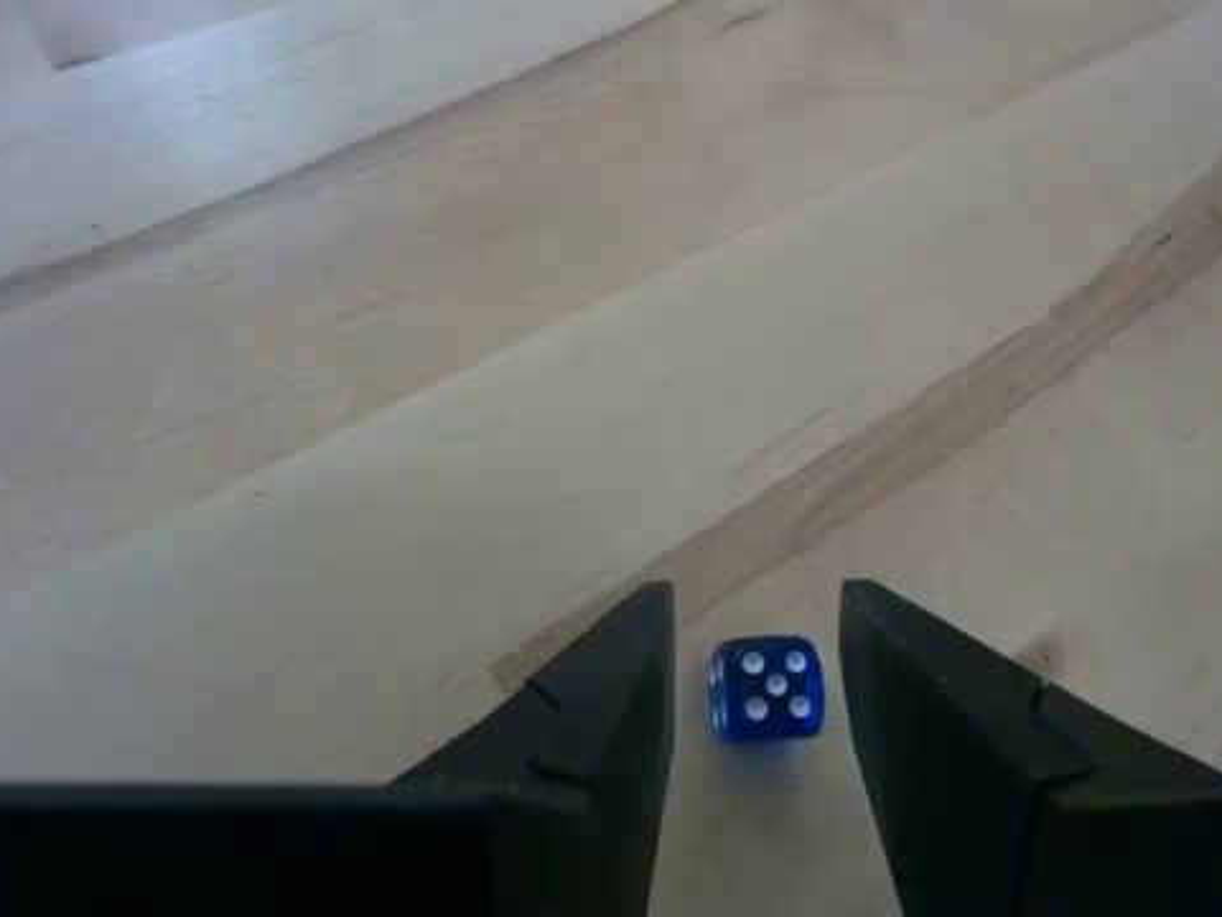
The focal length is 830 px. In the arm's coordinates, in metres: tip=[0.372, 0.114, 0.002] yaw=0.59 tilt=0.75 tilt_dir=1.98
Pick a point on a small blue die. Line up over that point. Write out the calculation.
Small blue die: pixel (765, 676)
Going straight down, the gripper lands at: (745, 628)
Error right in the picture ≈ 0.002 m
Error up in the picture ≈ -0.007 m
Picture right, in the arm's axes = (cos(yaw), sin(yaw)) = (cos(0.59), sin(0.59)) = (0.831, 0.556)
Picture up, in the arm's axes = (-sin(yaw), cos(yaw)) = (-0.556, 0.831)
Move = error right × picture right + error up × picture up = 0.002 × (0.831, 0.556) + (-0.007) × (-0.556, 0.831) = (0.006, -0.005) m
Goal = tip + move = (0.372, 0.114) + (0.006, -0.005) = (0.378, 0.109) m
Length of the move = √(0.006² + (-0.005)²) = 0.008 m
Lined up before the move (within 0.02 m)? 0.008 < 0.02, so yes
